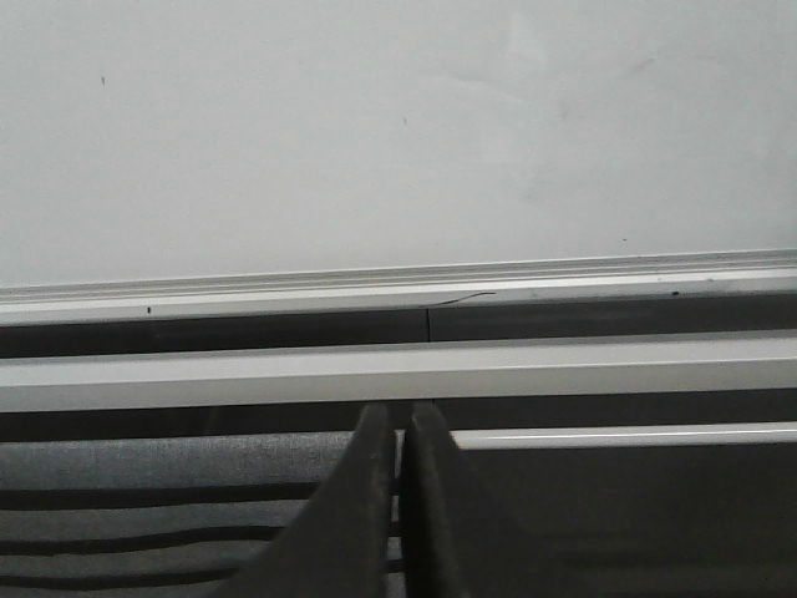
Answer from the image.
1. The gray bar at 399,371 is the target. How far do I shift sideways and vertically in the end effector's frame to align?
0.2 cm right; 7.0 cm down
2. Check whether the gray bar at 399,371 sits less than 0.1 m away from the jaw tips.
no
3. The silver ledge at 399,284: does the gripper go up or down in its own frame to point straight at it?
down
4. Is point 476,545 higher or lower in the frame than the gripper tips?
lower
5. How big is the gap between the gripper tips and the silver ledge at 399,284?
14.5 cm
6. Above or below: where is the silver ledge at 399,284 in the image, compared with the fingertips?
above
